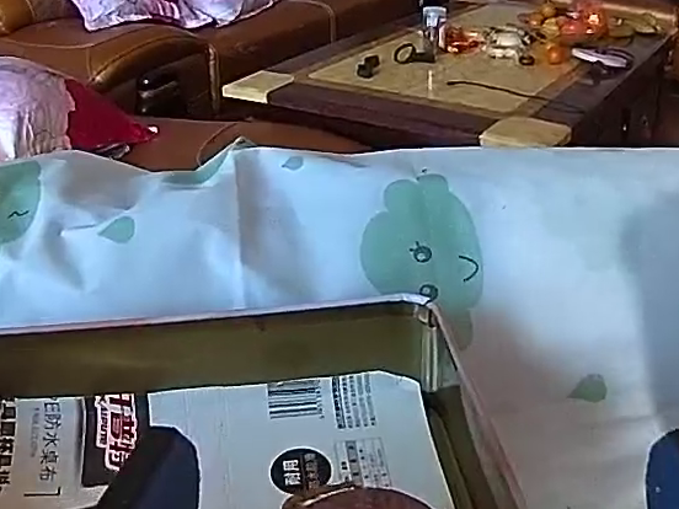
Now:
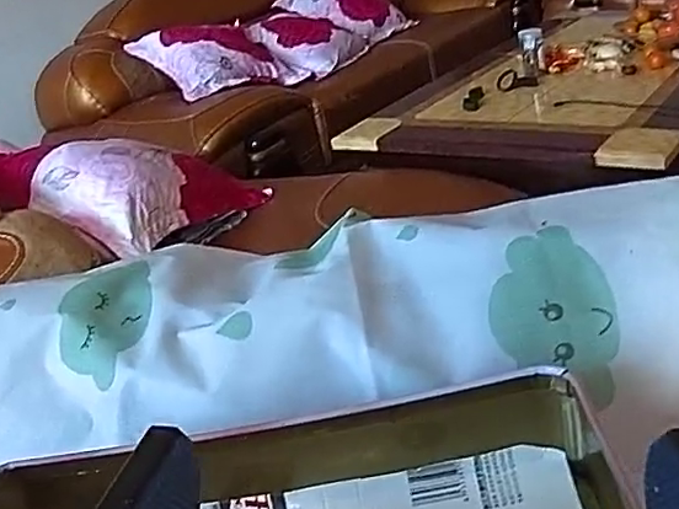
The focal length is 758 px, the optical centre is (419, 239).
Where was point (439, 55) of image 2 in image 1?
[341, 21]
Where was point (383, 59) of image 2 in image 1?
[285, 16]
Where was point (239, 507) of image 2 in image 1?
[103, 403]
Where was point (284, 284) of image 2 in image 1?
[169, 196]
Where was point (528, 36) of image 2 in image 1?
[432, 13]
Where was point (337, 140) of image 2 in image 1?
[228, 88]
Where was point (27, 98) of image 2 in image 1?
out of view
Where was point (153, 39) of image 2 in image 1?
out of view
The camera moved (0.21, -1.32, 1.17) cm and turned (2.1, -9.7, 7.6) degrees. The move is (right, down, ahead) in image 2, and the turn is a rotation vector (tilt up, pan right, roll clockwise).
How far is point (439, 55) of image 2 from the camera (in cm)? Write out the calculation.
Match in image 1: (341, 21)
Lens distortion: too large to triangulate
Depth ≈ 285.6 cm
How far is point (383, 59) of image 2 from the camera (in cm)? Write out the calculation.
Match in image 1: (285, 16)
Lens distortion: too large to triangulate
Depth ≈ 267.4 cm
